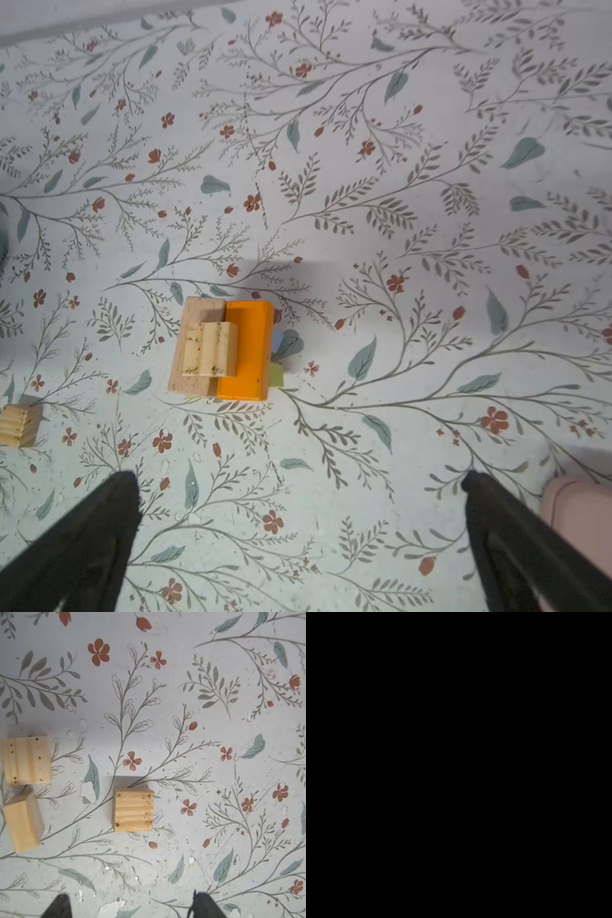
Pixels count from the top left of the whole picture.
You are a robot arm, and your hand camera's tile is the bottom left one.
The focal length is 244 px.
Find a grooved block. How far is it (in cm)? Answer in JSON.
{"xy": [133, 809], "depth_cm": 18.6}
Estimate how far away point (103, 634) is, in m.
0.180
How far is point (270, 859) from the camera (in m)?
0.237
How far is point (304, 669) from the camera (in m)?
0.220
